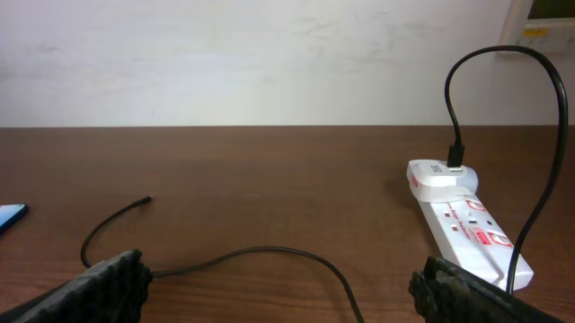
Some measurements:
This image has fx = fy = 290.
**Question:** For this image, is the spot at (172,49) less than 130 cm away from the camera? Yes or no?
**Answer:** yes

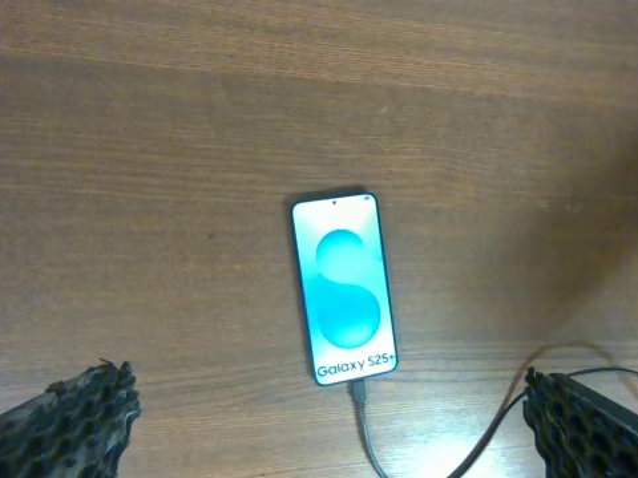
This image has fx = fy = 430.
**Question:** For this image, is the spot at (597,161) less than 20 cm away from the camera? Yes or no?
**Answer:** no

